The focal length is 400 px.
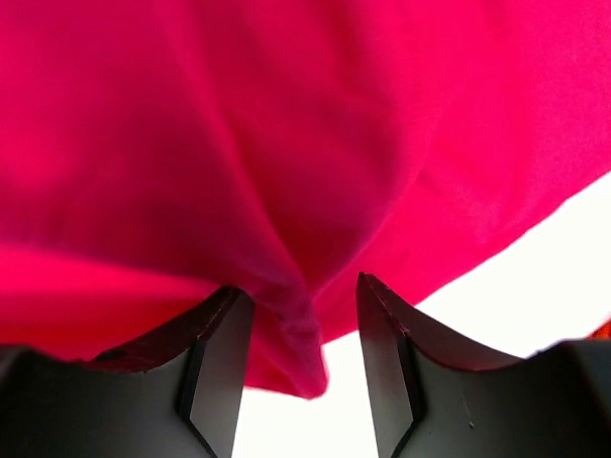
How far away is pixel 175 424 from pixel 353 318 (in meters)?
0.13

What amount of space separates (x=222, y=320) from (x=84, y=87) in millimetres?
68

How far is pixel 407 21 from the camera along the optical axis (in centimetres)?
11.4

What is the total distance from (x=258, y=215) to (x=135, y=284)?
0.159 ft

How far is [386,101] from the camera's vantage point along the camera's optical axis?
4.75 inches

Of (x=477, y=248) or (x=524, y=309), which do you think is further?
(x=524, y=309)

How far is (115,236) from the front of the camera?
12.2 cm

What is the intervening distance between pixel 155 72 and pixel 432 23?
0.08 m

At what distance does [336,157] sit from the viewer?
0.13m

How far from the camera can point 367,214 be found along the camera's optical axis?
13.9 cm

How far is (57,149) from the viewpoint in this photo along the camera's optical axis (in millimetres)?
104

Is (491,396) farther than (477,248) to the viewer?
No

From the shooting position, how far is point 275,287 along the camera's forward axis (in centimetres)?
14.3

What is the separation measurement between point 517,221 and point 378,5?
0.14 meters

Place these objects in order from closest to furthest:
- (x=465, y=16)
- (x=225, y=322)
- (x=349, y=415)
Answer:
(x=225, y=322) → (x=465, y=16) → (x=349, y=415)

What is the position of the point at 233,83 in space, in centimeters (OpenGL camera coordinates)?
(-2.0, 4.1, -11.0)

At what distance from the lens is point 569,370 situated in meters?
0.03

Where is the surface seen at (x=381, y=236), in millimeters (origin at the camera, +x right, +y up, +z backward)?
(31, -3, -163)

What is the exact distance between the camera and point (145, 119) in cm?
10.5

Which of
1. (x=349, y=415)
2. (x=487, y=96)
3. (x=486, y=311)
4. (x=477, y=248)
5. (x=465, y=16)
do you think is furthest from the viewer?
(x=349, y=415)

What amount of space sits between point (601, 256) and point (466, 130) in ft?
0.64

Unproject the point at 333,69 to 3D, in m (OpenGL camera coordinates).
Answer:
(0.008, 0.046, -0.114)

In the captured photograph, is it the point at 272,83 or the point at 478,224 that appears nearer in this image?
the point at 272,83
